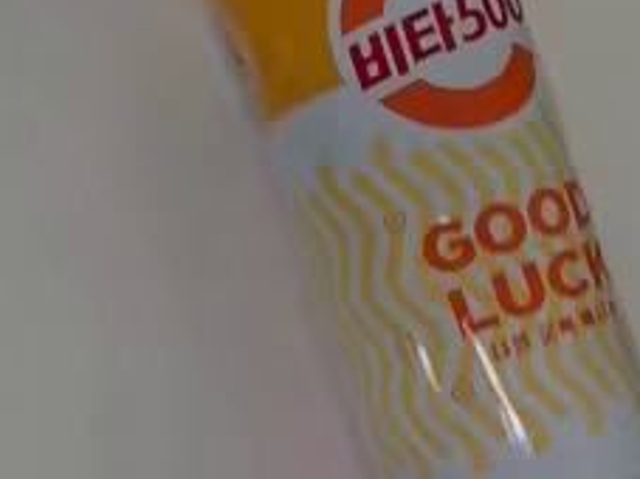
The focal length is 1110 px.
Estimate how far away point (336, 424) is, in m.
0.21
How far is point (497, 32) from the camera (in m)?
0.18
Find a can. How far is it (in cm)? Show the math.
Location: (486, 362)
Endpoints: (296, 241), (565, 146)
Apparent size = √((565 − 296)² + (241 − 146)²) = 285 px
Real size ≈ 4.7 cm
Depth = focal length × real size ÷ apparent size = 1110 × 4.7 ÷ 285 = 18.3 cm
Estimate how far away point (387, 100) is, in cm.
17.1
